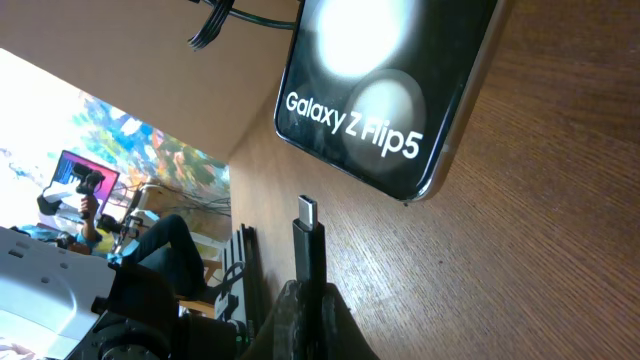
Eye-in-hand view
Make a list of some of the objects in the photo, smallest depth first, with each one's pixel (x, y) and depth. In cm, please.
- black smartphone: [384, 93], 8.8 cm
- colorful painting: [42, 115], 173.4 cm
- computer monitor: [63, 183], 193.7 cm

